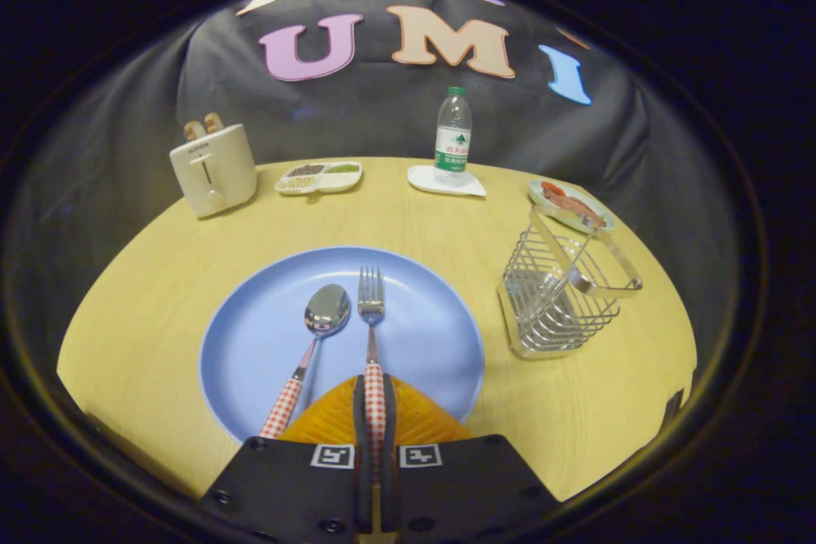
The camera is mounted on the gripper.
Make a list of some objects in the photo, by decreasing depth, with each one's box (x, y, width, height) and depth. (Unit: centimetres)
white tray: [275, 162, 88, 34], 40.1 cm
plate of food: [528, 178, 88, 55], 38.0 cm
plastic water bottle: [434, 87, 38, 97], 33.7 cm
silver spoon: [259, 284, 92, 154], 20.2 cm
blue plate: [199, 246, 285, 195], 18.7 cm

